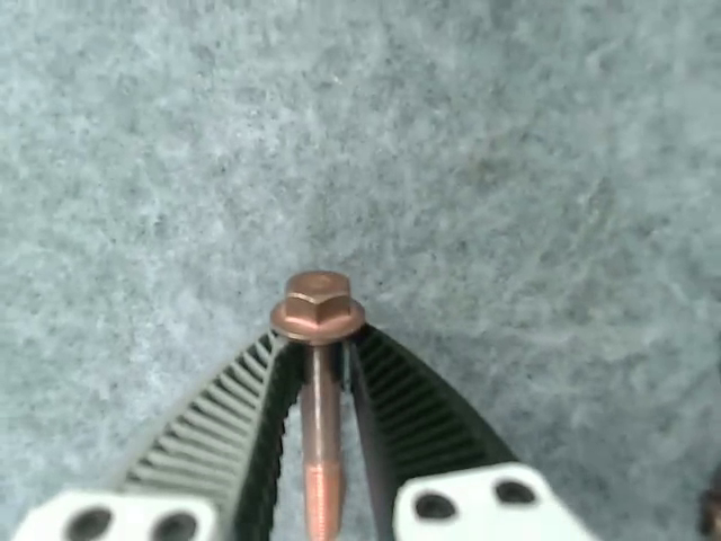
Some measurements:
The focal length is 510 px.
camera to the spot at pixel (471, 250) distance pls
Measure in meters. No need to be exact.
0.15 metres.
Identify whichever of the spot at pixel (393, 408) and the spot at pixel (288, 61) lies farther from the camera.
The spot at pixel (288, 61).
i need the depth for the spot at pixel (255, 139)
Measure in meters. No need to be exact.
0.15 metres.
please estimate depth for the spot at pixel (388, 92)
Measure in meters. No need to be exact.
0.15 metres.
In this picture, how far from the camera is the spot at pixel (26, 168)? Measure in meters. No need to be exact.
0.16 metres.
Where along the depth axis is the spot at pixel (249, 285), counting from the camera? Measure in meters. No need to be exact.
0.15 metres.
